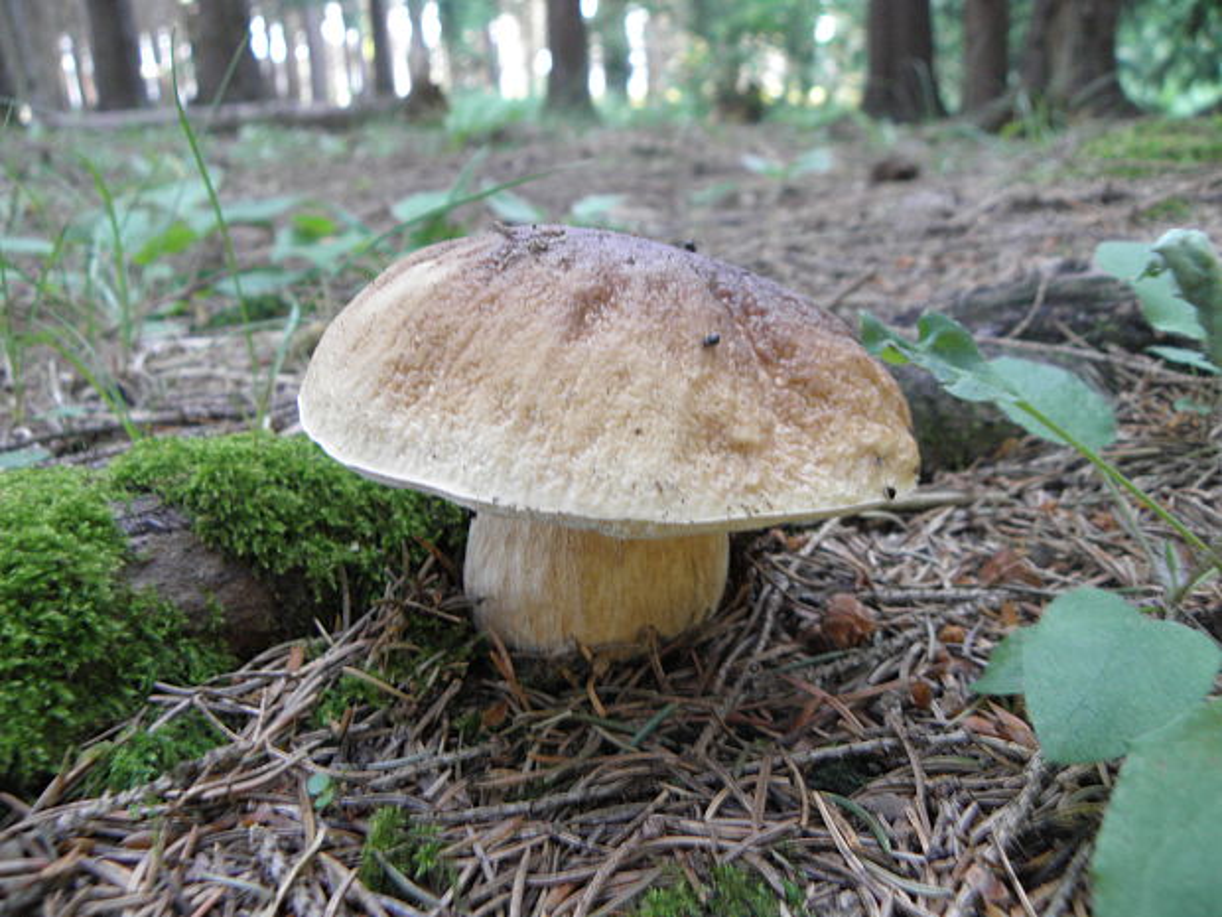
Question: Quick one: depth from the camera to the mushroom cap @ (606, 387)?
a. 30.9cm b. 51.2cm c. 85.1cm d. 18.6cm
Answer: d. 18.6cm

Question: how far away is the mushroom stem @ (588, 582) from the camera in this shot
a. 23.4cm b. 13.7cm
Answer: a. 23.4cm

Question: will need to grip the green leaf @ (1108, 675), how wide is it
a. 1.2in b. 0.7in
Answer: a. 1.2in

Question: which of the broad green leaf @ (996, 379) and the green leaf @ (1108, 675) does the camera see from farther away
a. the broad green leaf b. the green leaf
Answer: a. the broad green leaf

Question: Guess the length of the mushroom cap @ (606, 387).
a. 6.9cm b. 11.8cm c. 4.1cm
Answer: b. 11.8cm

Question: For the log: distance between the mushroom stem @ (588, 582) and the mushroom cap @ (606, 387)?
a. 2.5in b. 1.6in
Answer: a. 2.5in

